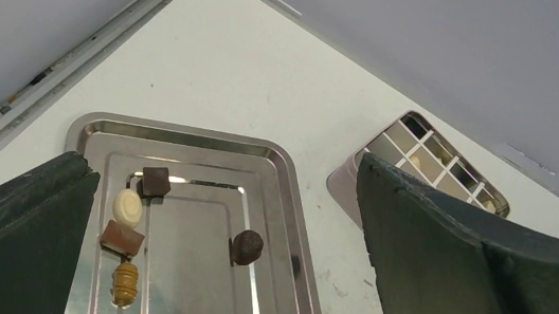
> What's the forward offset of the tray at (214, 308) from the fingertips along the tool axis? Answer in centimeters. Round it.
about 4 cm
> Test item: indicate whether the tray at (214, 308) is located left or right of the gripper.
left
